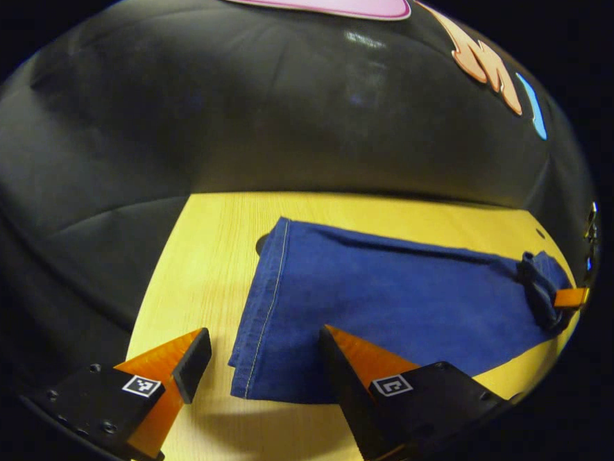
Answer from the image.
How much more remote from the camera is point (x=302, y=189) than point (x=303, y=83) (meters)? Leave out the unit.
0.139
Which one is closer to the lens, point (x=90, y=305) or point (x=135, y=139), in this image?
point (x=135, y=139)
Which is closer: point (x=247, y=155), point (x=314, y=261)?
point (x=314, y=261)
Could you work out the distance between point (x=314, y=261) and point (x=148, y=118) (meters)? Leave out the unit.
0.314
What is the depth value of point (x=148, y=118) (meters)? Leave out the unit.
0.210
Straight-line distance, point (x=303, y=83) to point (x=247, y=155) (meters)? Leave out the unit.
0.144
